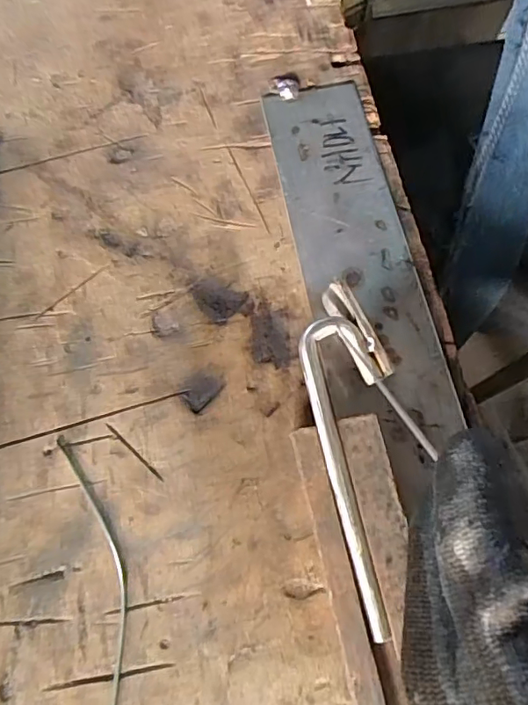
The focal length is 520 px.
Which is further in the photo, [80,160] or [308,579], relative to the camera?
[80,160]

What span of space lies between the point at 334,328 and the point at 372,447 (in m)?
0.042

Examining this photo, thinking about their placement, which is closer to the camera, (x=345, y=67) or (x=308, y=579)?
(x=308, y=579)

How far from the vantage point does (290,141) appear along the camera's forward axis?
0.233 meters

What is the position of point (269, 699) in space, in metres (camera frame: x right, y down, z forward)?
(0.001, 0.107, 0.166)

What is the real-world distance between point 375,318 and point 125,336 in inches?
3.87

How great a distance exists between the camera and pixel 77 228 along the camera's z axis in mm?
219

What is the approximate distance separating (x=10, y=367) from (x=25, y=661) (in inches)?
3.93

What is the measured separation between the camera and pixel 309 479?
0.549 feet

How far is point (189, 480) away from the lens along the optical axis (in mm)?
186

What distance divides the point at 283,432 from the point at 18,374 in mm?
103

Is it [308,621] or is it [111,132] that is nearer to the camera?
[308,621]

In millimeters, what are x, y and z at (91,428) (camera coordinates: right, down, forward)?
(-64, 28, 192)

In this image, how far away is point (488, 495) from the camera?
10.8cm

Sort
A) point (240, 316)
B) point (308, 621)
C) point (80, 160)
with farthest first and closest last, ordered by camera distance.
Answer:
point (80, 160)
point (240, 316)
point (308, 621)

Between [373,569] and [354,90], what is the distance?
0.205m

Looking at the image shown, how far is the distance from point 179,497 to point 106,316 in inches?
3.00

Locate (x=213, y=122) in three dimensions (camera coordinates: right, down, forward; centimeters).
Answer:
(-2.3, -10.7, 23.8)

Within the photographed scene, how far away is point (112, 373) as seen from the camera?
7.83 inches

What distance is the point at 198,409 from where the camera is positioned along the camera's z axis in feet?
0.639

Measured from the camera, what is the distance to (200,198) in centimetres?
22.4

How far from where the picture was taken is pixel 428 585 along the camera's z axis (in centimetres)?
12.1

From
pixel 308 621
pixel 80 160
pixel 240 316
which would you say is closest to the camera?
pixel 308 621
